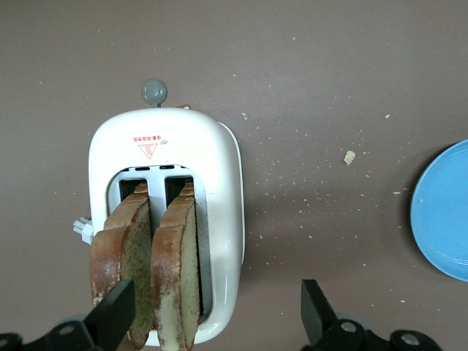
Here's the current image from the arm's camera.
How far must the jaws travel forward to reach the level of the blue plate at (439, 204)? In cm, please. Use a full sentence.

Along the tool axis, the blue plate at (439, 204) sits beyond the tool tip by 22.5 cm.

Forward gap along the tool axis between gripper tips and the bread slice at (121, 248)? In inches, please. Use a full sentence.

Along where the gripper points, the separation between its tips and the bread slice at (121, 248) is 0.9 in.

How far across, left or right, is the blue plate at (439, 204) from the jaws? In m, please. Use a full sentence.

To line the gripper up with the blue plate at (439, 204), it needs to move 0.291 m right.

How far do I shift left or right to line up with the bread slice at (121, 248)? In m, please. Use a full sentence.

The TCP must translate sideways to align with the bread slice at (121, 248), by 0.065 m left.

